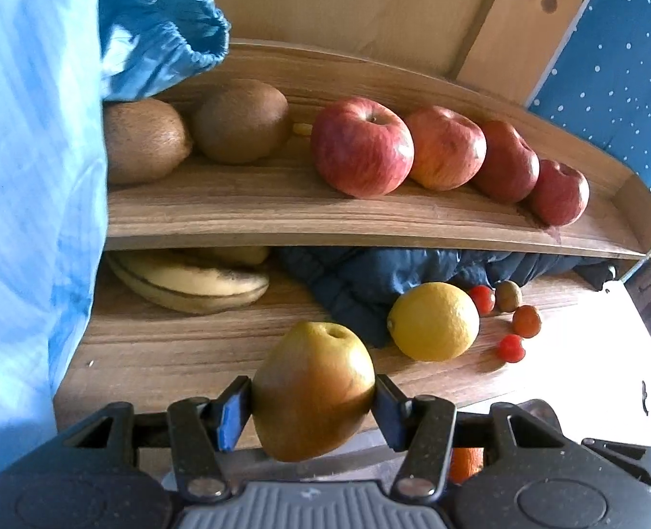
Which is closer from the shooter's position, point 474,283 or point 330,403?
point 330,403

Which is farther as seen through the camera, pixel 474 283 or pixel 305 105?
pixel 474 283

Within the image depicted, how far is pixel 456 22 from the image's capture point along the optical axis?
0.221 metres

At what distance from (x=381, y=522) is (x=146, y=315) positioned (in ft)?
0.670

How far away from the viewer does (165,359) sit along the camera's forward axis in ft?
0.640

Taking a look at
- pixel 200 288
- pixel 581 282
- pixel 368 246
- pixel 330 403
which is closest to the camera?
pixel 330 403

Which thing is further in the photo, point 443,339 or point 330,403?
point 443,339

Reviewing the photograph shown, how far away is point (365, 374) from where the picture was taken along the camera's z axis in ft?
0.405

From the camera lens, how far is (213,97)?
0.186 m

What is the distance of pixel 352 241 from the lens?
21.6 cm

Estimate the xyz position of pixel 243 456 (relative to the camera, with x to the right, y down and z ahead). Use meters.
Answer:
(-0.041, 0.098, 0.159)

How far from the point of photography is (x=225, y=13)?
189mm

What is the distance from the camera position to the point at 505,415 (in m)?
0.081

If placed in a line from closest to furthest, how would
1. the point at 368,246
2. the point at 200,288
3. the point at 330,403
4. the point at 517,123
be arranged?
1. the point at 330,403
2. the point at 200,288
3. the point at 368,246
4. the point at 517,123

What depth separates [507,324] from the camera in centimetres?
29.3

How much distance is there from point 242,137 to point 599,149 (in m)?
0.432

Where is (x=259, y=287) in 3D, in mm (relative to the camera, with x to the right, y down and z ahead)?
(-42, 14, 225)

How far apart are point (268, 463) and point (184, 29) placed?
0.234 m

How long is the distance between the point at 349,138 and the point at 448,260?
12.2cm

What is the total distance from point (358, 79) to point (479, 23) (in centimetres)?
11.9

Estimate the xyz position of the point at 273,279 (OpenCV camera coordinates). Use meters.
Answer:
(-0.037, 0.011, 0.254)

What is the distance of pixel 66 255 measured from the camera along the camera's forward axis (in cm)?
13.8

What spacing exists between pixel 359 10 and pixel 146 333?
267mm
